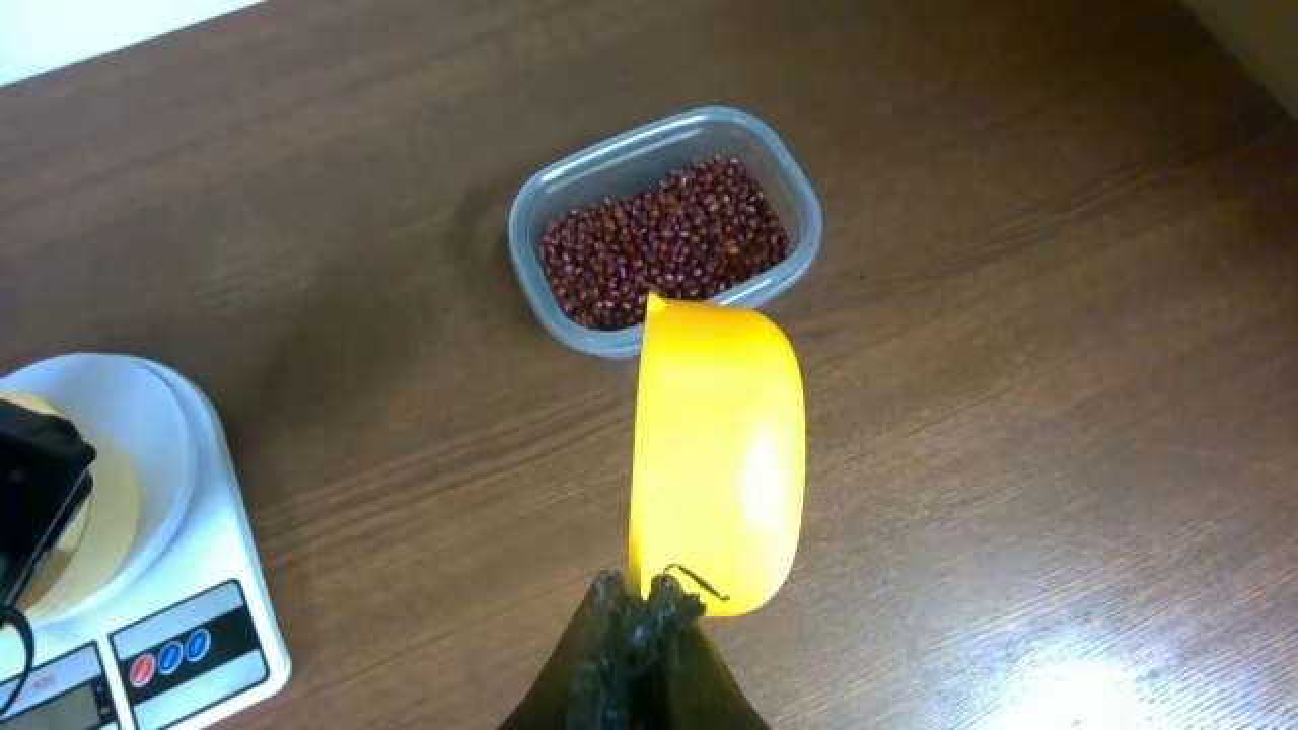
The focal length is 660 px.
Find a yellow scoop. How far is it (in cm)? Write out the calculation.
Position in the image: (718, 469)
Endpoints: (636, 452), (804, 461)
Apparent size = sqrt((804 - 636)^2 + (461 - 452)^2) = 168 px
Actual size ≈ 2.6 cm
Distance from the camera = focal length * actual size / apparent size = 660 * 2.6 / 168 = 10.2 cm
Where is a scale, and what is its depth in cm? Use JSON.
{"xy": [159, 655], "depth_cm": 33.2}
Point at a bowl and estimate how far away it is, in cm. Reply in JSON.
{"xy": [623, 165], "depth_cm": 37.7}
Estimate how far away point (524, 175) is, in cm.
45.0
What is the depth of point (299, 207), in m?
0.443
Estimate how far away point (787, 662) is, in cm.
34.5
